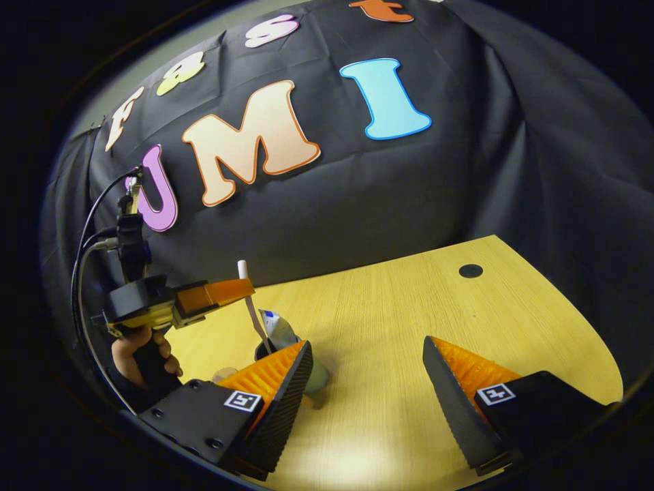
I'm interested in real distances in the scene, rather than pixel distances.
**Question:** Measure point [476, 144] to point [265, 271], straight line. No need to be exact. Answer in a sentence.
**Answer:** Measured in 3D, the distance from point [476, 144] to point [265, 271] is 718 millimetres.

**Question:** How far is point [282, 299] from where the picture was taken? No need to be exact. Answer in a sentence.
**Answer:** From the lens, point [282, 299] is about 561 millimetres away.

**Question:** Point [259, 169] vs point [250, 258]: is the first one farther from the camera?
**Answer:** no

